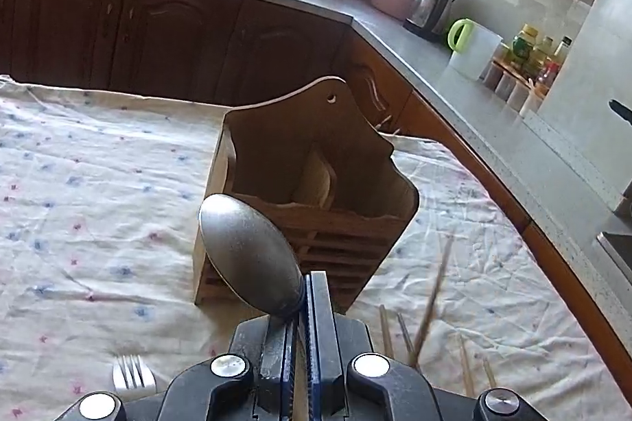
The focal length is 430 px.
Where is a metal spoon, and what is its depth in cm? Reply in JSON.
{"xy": [252, 257], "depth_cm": 9.9}
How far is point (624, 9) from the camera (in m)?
0.710
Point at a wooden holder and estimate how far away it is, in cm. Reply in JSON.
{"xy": [302, 158], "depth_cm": 33.1}
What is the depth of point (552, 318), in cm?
45.2
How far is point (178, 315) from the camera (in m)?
0.310
